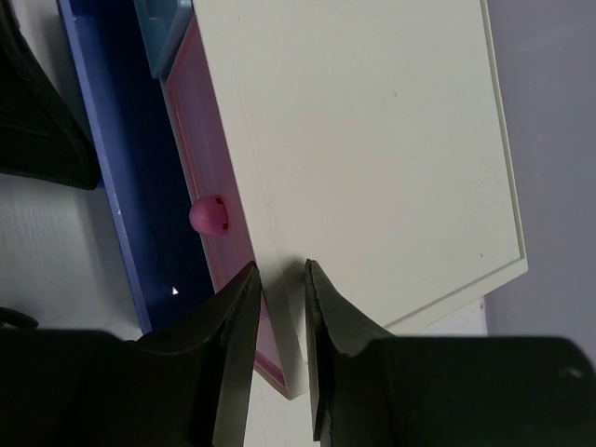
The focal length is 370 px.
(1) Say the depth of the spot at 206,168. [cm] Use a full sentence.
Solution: In camera coordinates, the spot at 206,168 has a depth of 15.9 cm.
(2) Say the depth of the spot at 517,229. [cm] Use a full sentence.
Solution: In camera coordinates, the spot at 517,229 has a depth of 21.4 cm.
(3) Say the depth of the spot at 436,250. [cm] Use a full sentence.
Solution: In camera coordinates, the spot at 436,250 has a depth of 17.9 cm.
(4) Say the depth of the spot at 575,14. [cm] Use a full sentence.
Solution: In camera coordinates, the spot at 575,14 has a depth of 36.0 cm.
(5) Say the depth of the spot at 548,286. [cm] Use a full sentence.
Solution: In camera coordinates, the spot at 548,286 has a depth of 41.9 cm.
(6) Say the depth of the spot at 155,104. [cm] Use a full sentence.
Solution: In camera coordinates, the spot at 155,104 has a depth of 26.5 cm.
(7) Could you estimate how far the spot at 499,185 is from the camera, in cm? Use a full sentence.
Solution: From where the picture was taken, the spot at 499,185 is about 20.5 cm away.
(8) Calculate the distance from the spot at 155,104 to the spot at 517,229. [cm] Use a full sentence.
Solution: A string stretched from the spot at 155,104 to the spot at 517,229 would measure 25.6 cm.
